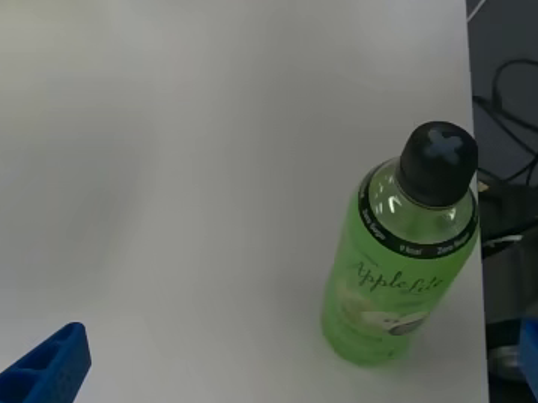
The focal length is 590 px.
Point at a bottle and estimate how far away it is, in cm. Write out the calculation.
Position in the image: (403, 235)
Opposite edges: (348, 209), (455, 275)
Apparent span = sqrt((455 - 348)**2 + (275 - 209)**2) = 126 px
True span ~ 5.9 cm
Depth = focal length * true span / apparent span = 590 * 5.9 / 126 = 27.6 cm
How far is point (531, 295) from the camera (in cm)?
77.3
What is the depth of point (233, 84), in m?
0.526
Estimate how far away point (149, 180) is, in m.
0.463
